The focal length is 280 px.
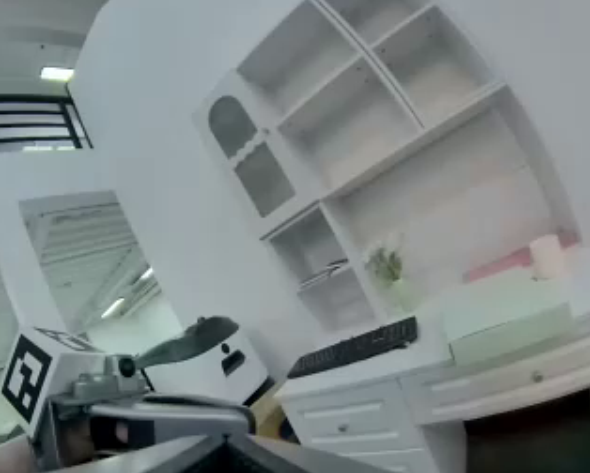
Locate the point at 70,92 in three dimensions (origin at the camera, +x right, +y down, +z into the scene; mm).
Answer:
(-2055, -1539, 2208)

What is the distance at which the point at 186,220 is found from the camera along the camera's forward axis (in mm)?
1643

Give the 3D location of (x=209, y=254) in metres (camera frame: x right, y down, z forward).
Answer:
(-0.487, 0.093, 1.592)

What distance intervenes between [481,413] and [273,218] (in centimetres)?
87.0

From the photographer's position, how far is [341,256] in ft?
4.035

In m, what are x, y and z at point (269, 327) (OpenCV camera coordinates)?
(-0.125, 0.477, 1.449)

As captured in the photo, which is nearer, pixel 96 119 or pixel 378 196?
pixel 378 196

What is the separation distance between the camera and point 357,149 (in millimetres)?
1166

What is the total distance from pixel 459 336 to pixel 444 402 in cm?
17.3

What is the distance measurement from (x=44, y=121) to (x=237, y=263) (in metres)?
2.470

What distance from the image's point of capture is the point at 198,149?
1544mm

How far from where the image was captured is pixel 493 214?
3.211ft

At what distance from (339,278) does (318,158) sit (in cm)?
51.2

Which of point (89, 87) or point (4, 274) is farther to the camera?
point (89, 87)

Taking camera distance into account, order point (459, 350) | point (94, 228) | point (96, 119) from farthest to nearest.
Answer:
point (94, 228) → point (96, 119) → point (459, 350)

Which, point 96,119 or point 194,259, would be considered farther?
point 96,119

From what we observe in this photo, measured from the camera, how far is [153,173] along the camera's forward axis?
1.741 meters

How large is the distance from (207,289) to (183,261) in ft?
0.848

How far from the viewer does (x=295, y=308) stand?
1.119 m

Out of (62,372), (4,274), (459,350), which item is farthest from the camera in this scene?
(4,274)

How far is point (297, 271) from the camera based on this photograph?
1.221 metres

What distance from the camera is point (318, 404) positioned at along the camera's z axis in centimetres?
67.9

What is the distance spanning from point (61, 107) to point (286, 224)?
2807mm
